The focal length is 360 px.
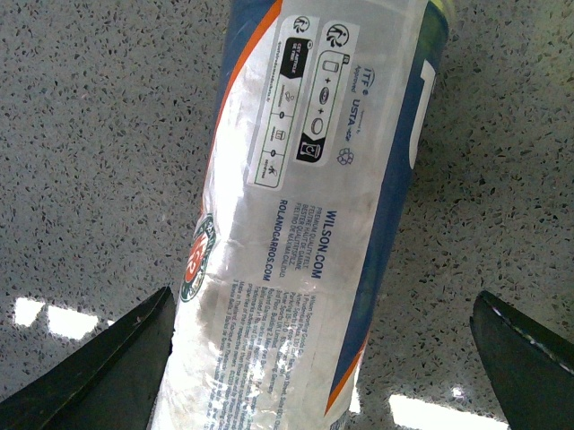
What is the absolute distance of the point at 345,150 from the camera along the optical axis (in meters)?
0.093

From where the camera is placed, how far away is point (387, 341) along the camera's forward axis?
0.165m

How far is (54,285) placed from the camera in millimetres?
192

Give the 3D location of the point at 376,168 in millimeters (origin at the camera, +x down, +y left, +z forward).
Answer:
(-14, -24, 95)

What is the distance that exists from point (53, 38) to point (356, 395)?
0.234 meters

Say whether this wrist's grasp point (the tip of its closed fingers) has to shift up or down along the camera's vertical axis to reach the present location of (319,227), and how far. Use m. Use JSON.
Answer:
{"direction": "up", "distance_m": 0.020}

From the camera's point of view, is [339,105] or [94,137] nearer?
[339,105]

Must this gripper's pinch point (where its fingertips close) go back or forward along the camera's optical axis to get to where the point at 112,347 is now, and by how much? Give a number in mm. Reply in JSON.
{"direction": "back", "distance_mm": 27}

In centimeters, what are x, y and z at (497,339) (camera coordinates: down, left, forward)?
(3.0, -5.2, 8.7)

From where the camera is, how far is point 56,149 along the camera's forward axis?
0.185m

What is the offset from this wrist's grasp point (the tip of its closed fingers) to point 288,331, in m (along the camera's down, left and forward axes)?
(0.009, 0.008, 0.001)

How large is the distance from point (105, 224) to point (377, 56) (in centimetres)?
15.6

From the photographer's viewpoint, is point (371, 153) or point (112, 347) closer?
point (112, 347)

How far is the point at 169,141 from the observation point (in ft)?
0.573

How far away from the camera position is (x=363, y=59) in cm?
9.0

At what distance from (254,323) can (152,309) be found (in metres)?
0.029

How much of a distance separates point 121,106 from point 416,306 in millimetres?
172

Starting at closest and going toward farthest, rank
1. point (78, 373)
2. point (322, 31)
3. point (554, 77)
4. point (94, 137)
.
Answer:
point (78, 373) → point (322, 31) → point (554, 77) → point (94, 137)

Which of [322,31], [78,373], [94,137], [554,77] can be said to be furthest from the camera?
[94,137]

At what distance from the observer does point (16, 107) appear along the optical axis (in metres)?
0.187

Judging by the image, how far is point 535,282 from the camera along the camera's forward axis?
0.502 feet

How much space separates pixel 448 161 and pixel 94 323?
195mm

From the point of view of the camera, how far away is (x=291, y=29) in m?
0.090

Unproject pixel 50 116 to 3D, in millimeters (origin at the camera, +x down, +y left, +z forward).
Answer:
(-54, 123, 184)

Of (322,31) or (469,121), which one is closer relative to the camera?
(322,31)

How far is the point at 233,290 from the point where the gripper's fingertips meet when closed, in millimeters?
23

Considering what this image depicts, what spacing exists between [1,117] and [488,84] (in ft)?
0.790
